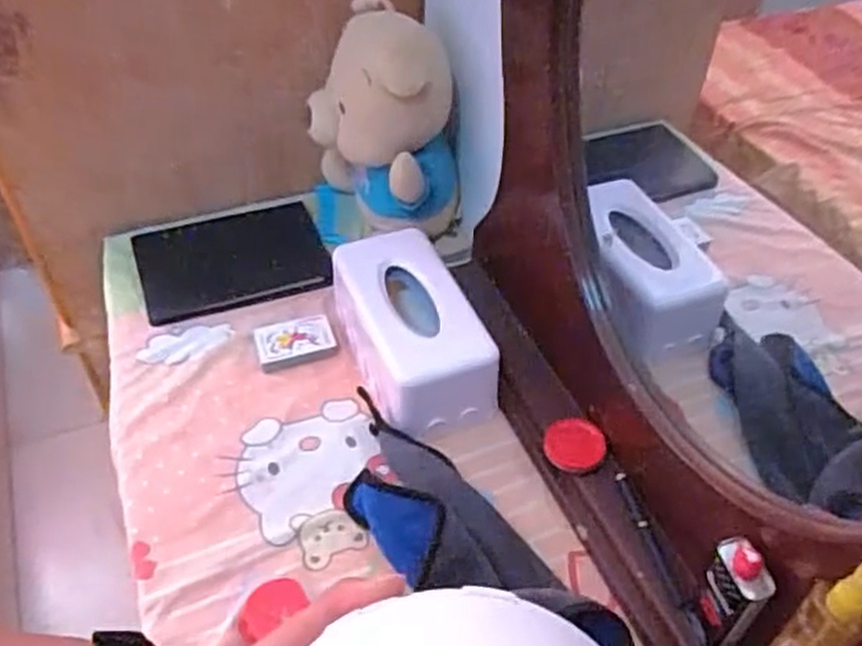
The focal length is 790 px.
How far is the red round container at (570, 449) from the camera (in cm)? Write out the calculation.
Opposite edges: (541, 445), (607, 445)
Physical size ≈ 6.9 cm
Size in pixels = 607 − 541 = 66 px
Distance = focal length × physical size / size in pixels = 790 × 6.9 / 66 = 82.6 cm
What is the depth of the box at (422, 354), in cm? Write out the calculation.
Opposite edges: (379, 235), (454, 426)
Physical size ≈ 24.1 cm
Size in pixels = √((454 − 379)² + (426 − 235)²) = 205 px
Distance = focal length × physical size / size in pixels = 790 × 24.1 / 205 = 92.9 cm
